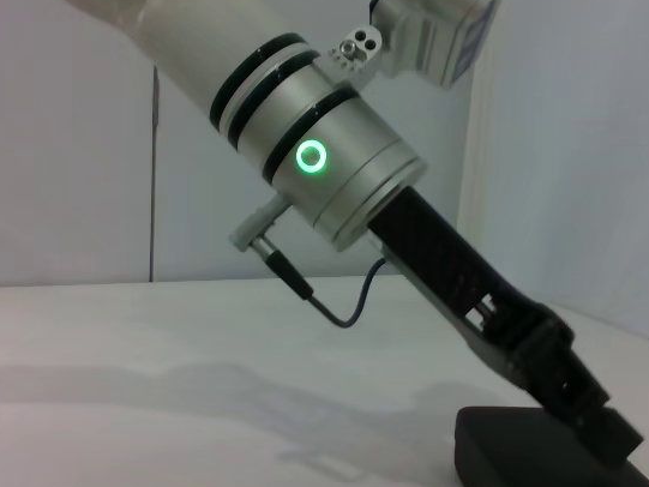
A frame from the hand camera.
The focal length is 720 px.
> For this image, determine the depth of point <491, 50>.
79.6 cm
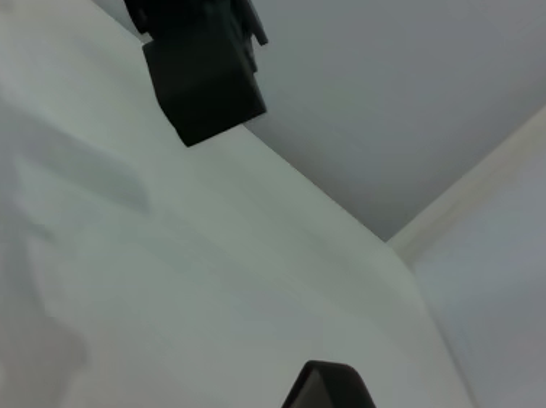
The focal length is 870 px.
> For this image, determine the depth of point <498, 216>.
70.3 cm
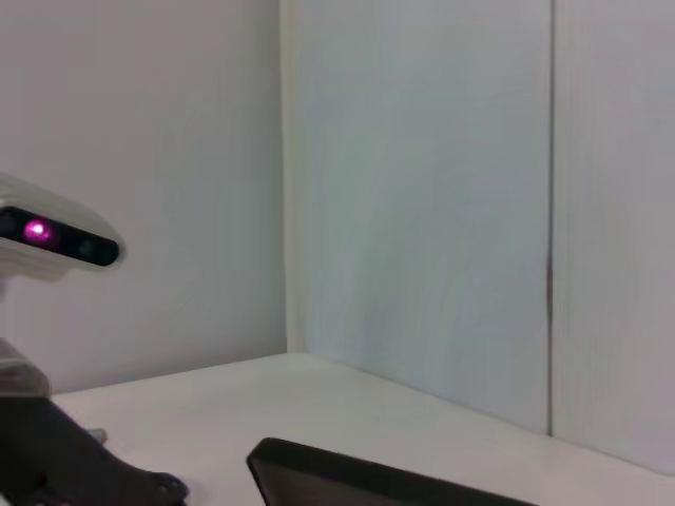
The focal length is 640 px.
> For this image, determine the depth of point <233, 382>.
74.8 cm
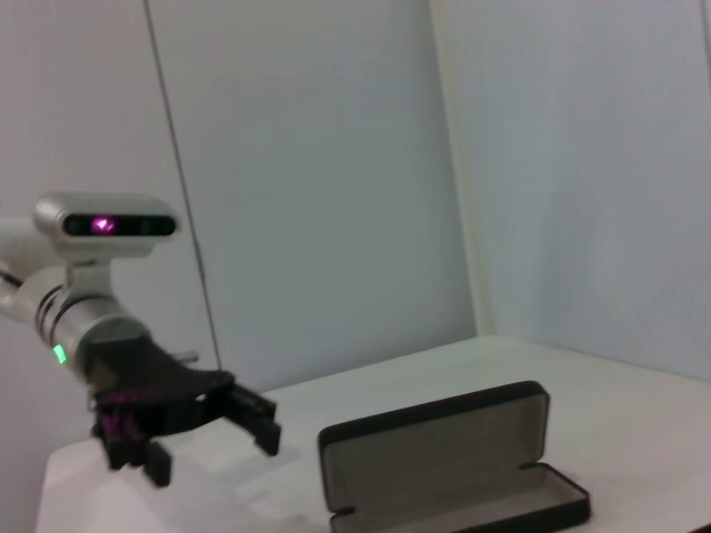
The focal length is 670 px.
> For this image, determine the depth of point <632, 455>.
51.3 cm
